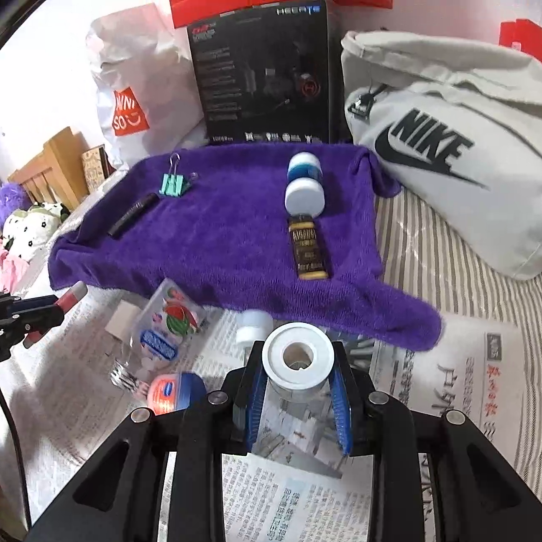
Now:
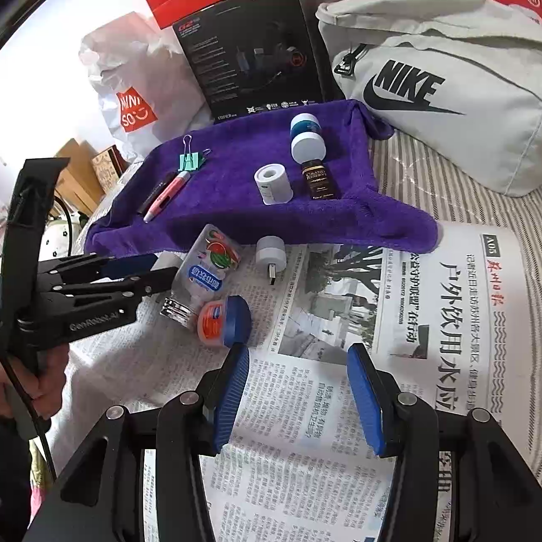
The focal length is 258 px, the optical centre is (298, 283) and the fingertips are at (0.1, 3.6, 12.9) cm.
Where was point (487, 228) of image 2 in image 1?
[492, 324]
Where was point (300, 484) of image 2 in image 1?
out of view
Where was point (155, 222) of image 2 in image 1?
[122, 252]
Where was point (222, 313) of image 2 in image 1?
[175, 391]
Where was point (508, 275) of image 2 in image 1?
[506, 382]
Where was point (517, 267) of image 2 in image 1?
[517, 372]
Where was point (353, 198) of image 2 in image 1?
[352, 284]
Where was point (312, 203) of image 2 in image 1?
[300, 281]
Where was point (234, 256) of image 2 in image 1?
[194, 321]
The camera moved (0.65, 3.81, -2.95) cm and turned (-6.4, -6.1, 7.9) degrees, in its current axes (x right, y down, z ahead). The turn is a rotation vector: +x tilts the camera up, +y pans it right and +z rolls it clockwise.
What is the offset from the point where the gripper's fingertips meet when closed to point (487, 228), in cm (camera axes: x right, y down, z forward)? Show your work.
In image 1: (492, 324)
Lens distortion: noticeable, but triangulation still works here
Corrected for the turn = (492, 324) rotated by (6.4, 6.1, -7.9) degrees = (540, 266)
Disparity in x = 540 - 487 = 53 px
Pixels from centre = 540 - 298 = 242 px
Depth = (focal length * move right - pixels from centre * move ahead) / disparity = (258 * 0.65 - 242 * (-2.95)) / 53 = (167.7 - (-713.9)) / 53 = 881.6 / 53 = 16.6 cm
Right of the camera ≈ 15.5 cm
Down from the camera ≈ -4.5 cm
From the fingertips = (right, down, depth) - fingertips = (15.5, -4.5, 16.6) - (0.1, 3.6, 12.9) = (15.4, -8.1, 3.7) cm
Is that point where the fingertips would close? no
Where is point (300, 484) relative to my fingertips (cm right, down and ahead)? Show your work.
In image 1: out of view, so can't triangulate
Depth by eye ≈ 11.1 cm
Right of the camera ≈ 0.1 cm
Down from the camera ≈ 11.2 cm
From the fingertips = (right, down, depth) - fingertips = (0.1, 11.2, 11.1) - (0.1, 3.6, 12.9) = (0.0, 7.6, -1.8) cm
Is that point where the fingertips would close? no
